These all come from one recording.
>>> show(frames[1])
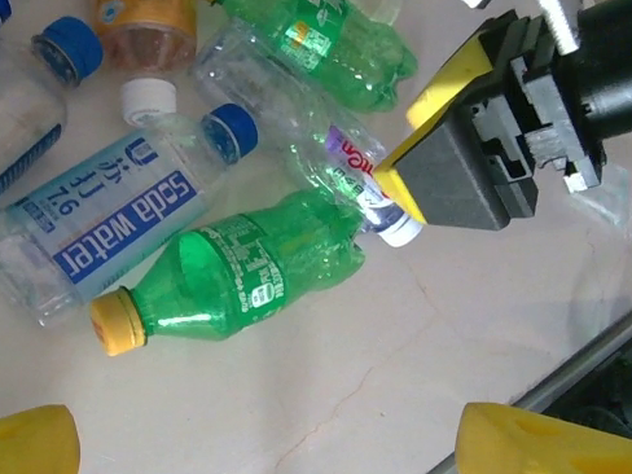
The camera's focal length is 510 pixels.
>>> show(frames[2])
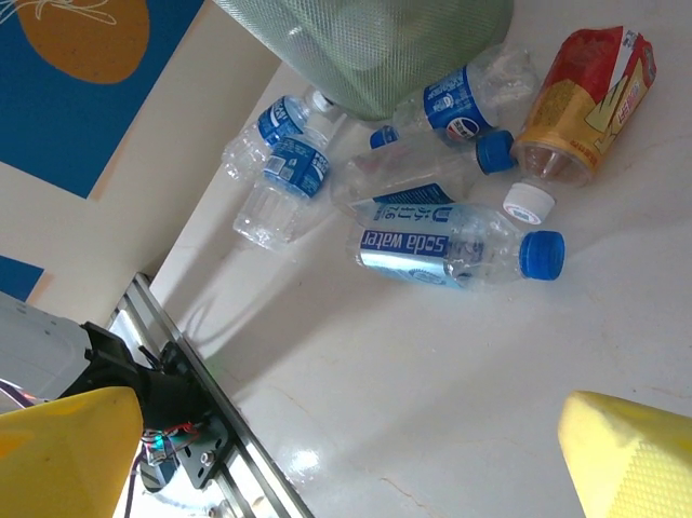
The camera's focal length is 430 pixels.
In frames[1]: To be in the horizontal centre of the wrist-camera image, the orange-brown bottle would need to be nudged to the right.
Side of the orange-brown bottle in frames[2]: right.
